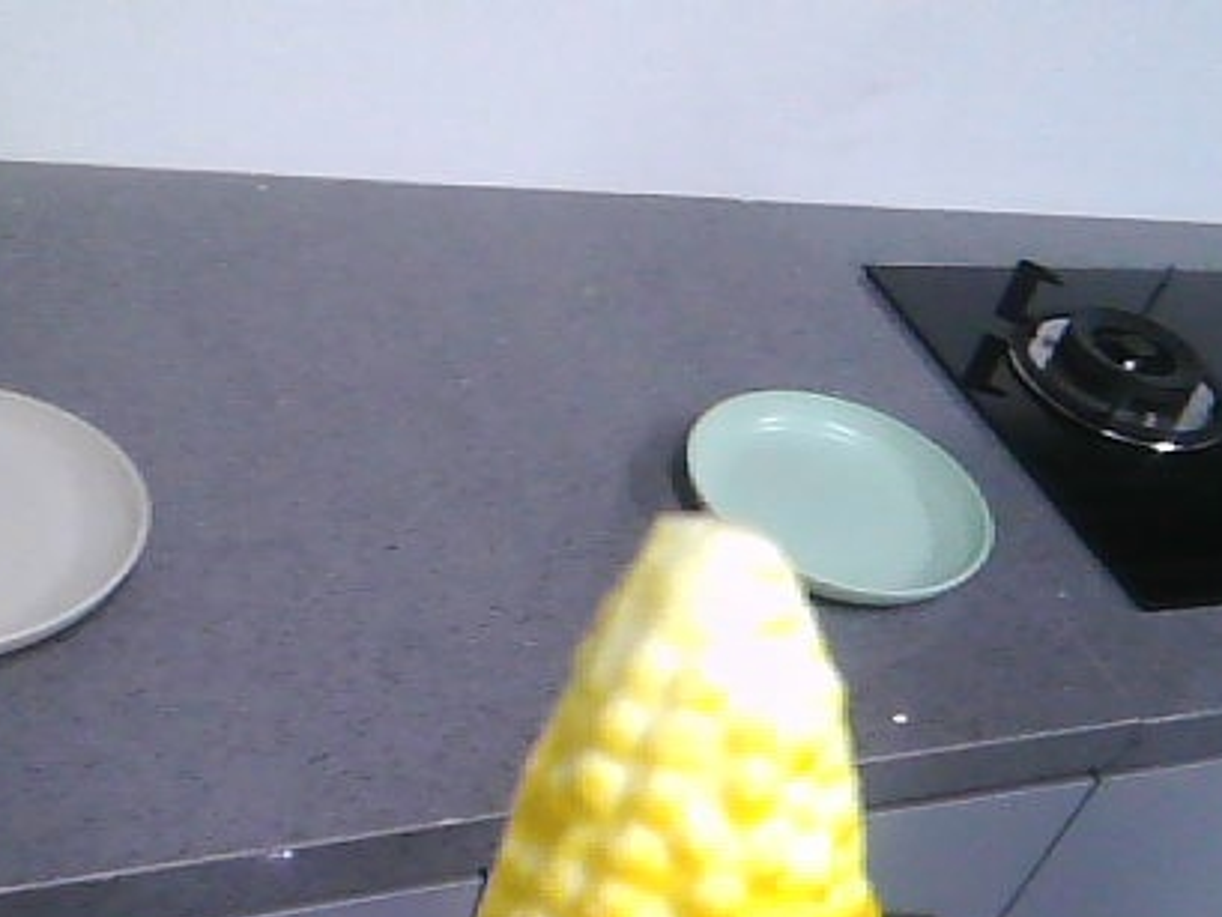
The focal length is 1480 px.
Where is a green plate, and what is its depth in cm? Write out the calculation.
Position in the image: (864, 500)
Edges: (727, 401), (956, 583)
Span in the image = √((956 − 727)² + (583 − 401)²) = 293 px
Real span ≈ 19.1 cm
Distance from the camera = focal length × real span ÷ span in the image = 1480 × 19.1 ÷ 293 = 96.5 cm
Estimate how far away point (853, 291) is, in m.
1.18
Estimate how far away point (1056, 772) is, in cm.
88.6
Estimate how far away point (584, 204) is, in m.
1.16
